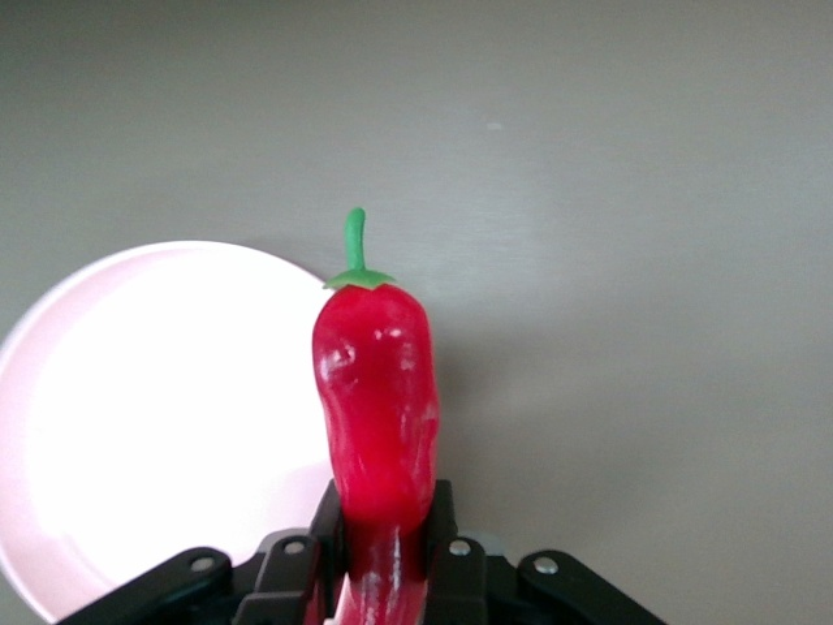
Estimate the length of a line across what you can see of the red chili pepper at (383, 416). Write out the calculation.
Actual size ≈ 2.9 cm
Opposite edges: (327, 422), (437, 411)
Apparent size = sqrt((437 - 327)^2 + (422 - 411)^2) = 111 px
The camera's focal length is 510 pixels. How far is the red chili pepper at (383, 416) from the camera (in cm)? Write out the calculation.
Depth = focal length * actual size / apparent size = 510 * 2.9 / 111 = 13.3 cm
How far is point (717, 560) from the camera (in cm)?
24.7
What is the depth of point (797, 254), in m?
0.25
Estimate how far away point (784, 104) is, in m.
0.25
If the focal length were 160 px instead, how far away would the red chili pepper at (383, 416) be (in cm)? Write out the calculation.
Depth = focal length * actual size / apparent size = 160 * 2.9 / 111 = 4.2 cm
